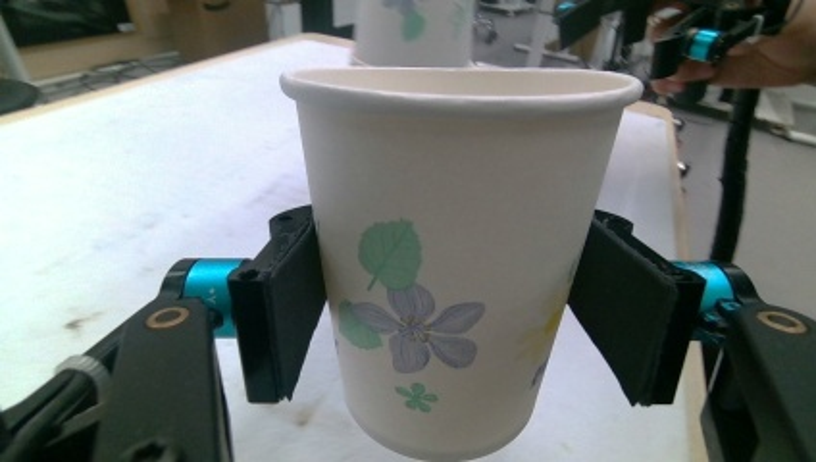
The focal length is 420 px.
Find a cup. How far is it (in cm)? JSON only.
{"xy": [412, 33], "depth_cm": 20.7}
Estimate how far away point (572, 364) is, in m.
0.195
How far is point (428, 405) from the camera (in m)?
0.088
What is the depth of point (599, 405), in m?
0.179
